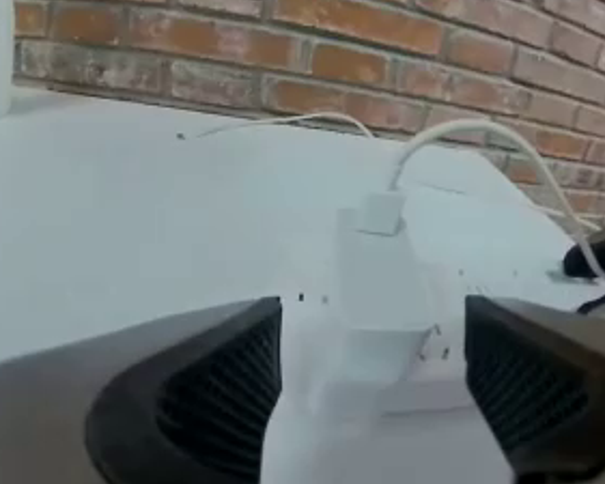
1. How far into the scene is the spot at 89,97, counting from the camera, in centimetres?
41.4
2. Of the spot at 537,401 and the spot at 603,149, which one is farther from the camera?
spot at 603,149
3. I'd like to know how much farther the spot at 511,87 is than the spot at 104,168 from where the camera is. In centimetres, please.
10.0
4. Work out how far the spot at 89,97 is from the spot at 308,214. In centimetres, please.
38.0
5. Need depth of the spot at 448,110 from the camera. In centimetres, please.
42.3
